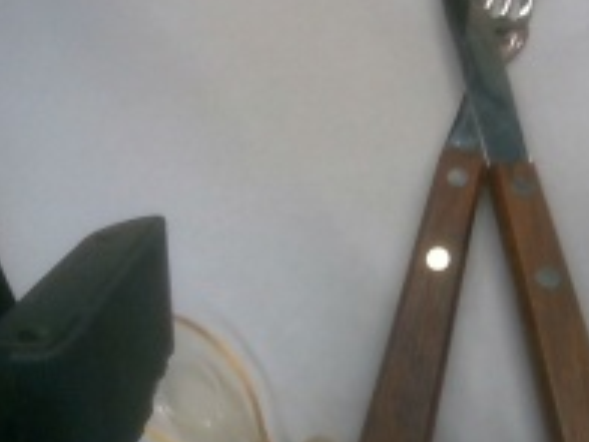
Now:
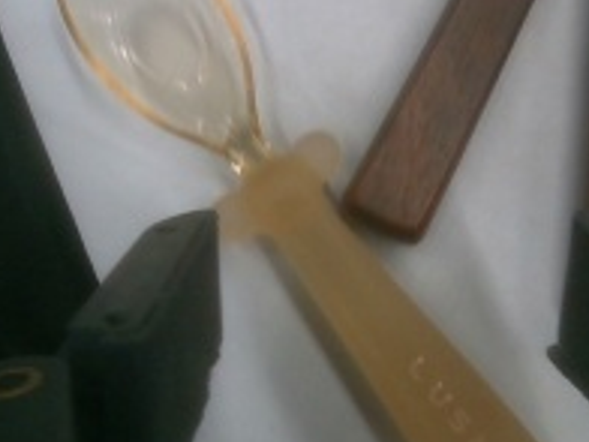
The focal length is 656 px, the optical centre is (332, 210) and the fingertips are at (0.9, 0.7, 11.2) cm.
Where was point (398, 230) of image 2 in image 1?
out of view
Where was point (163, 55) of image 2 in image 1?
[190, 403]
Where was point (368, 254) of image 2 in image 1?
out of view
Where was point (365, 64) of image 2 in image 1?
[344, 374]
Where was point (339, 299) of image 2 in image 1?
out of view
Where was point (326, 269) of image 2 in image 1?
out of view
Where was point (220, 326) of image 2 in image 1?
out of view
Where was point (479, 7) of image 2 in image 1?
[417, 313]
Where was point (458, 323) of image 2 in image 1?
out of view
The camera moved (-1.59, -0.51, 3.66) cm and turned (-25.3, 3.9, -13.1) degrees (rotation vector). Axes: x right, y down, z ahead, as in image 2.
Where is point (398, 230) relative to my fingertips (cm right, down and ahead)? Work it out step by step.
Same point in image 1: out of view, so can't triangulate
Depth by eye ~ 11.9 cm
Right of the camera = (x - centre x) * depth / focal length = (398 - 332) * 11.9 / 656 = 1.2 cm
Down from the camera = (y - centre y) * depth / focal length = (230 - 210) * 11.9 / 656 = 0.4 cm
From the fingertips = (right, down, depth) - fingertips = (1.2, 0.4, 11.9) - (0.9, 0.7, 11.2) = (0.3, -0.3, 0.7) cm
Is that point where the fingertips would close? maybe
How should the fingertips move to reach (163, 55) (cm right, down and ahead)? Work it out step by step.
Same point in image 1: (190, 403)
Lens distortion: small
Corrected for the turn = (190, 403) rotated by (25.3, -3.9, 13.1) degrees = (138, 68)
Shift in x = 138 - 163 = -25 px
Pixels from centre = 138 - 332 = -194 px
Depth = (focal length * move right - pixels from centre * move ahead) / shift = (656 * (-1.59) - (-194) * 3.66) / (-25) = (-1043.04 - (-710.04)) / (-25) = -333 / (-25) = 13.3 cm
Right of the camera = (x - centre x) * depth / focal length = (163 - 332) * 13.3 / 656 = -3.4 cm
Down from the camera = (y - centre y) * depth / focal length = (55 - 210) * 13.3 / 656 = -3.1 cm
From the fingertips = (right, down, depth) - fingertips = (-3.4, -3.1, 13.3) - (0.9, 0.7, 11.2) = (-4.3, -3.8, 2.1) cm
Is that point where the fingertips would close? no
